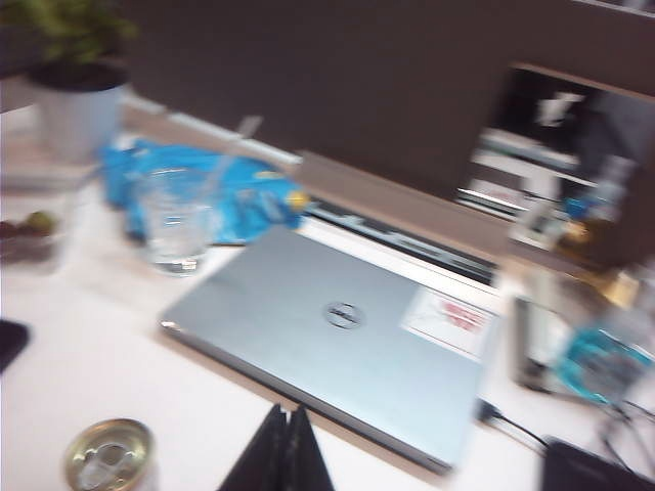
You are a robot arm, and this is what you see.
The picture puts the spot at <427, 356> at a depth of 49.2 cm.
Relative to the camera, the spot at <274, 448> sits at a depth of 8.5 cm.
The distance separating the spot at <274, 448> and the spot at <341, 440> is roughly 36.4 cm.
